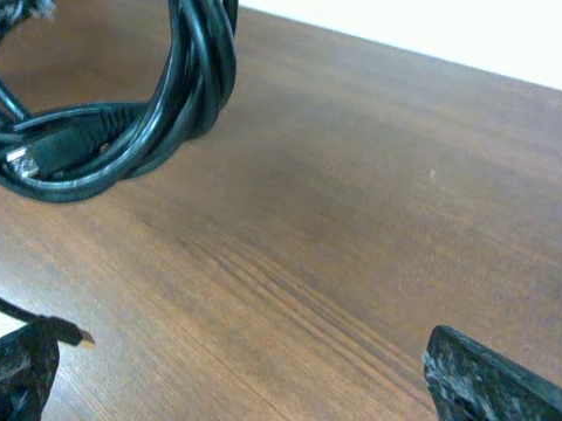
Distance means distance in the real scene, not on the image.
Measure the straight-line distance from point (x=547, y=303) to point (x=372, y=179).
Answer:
20 centimetres.
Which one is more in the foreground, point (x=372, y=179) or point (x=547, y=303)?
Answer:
Point (x=547, y=303).
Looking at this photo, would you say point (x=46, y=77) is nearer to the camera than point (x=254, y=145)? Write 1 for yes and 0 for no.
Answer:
0
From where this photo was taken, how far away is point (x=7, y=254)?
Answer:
43 centimetres.
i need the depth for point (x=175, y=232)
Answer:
42 centimetres.
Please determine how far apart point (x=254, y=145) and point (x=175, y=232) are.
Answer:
15 centimetres.
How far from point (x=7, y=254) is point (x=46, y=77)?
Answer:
36 centimetres.
